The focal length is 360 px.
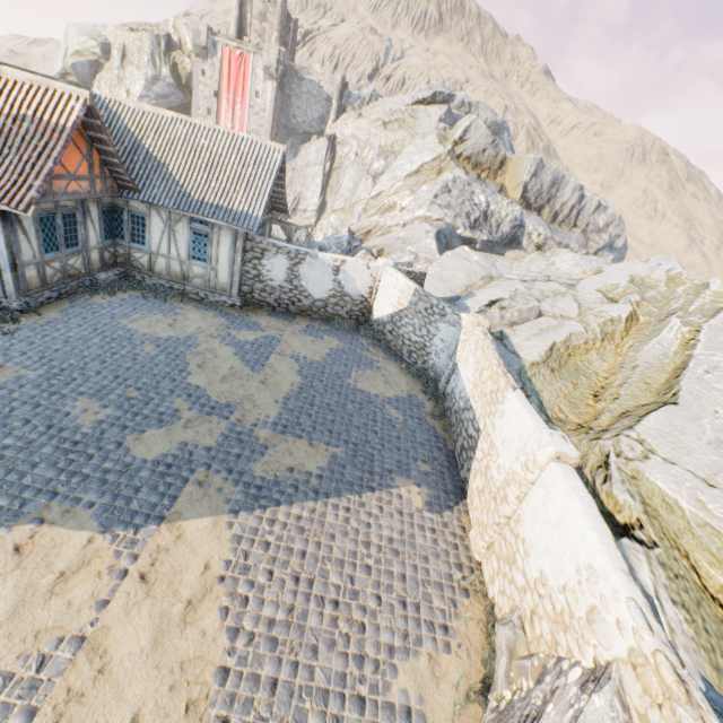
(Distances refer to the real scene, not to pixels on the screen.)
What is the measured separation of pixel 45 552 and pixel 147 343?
23.0 feet

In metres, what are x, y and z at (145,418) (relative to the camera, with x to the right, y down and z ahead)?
(-5.28, 1.39, 8.82)

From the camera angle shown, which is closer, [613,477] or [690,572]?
[690,572]

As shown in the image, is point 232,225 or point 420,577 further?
point 232,225

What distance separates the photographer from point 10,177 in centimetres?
959

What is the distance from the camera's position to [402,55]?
74500 mm

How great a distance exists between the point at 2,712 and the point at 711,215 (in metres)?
88.9

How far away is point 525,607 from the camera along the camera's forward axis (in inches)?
237

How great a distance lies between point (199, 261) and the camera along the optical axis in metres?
14.8

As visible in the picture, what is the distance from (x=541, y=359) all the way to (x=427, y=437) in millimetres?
4758

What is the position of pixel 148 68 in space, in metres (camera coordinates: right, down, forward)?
(-23.36, -32.16, 39.66)

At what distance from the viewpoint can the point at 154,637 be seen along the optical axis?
5.25 m

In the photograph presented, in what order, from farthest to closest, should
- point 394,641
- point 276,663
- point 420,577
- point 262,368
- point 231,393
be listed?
point 262,368, point 231,393, point 420,577, point 394,641, point 276,663

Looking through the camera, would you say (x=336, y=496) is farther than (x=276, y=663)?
Yes

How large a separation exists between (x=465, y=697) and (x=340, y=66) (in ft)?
289

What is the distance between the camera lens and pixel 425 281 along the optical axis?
16406 millimetres

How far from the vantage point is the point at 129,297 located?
45.6ft

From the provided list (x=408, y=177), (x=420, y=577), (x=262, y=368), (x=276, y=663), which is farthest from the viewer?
(x=408, y=177)

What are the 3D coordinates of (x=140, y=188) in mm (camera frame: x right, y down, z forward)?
(-8243, -6472, 13492)

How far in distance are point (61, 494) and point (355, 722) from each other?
6271mm

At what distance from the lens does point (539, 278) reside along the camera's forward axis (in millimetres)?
19594

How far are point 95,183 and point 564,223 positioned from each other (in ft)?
112

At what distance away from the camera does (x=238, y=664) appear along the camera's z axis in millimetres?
5238
